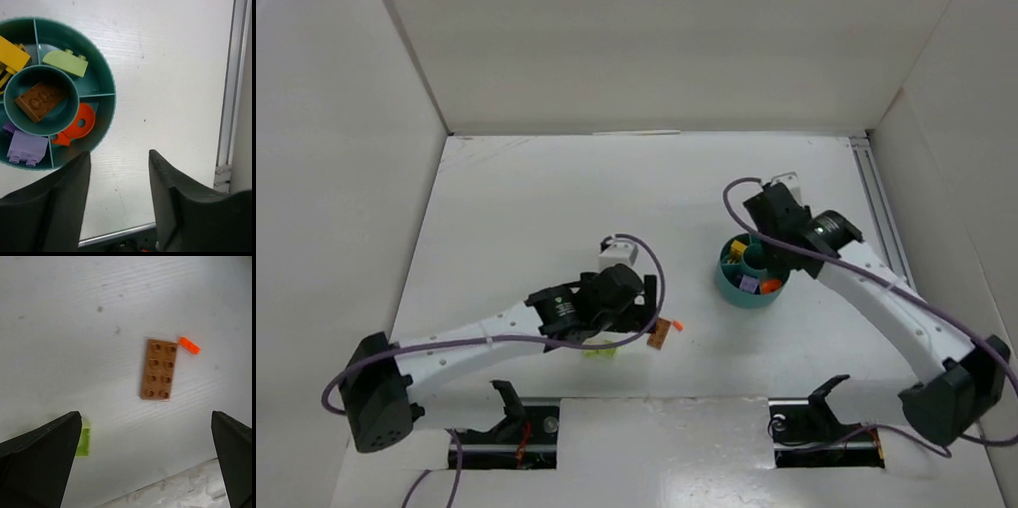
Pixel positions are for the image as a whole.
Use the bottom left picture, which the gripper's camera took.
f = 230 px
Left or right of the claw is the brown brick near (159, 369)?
right
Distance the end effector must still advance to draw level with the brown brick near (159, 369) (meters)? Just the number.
0.09
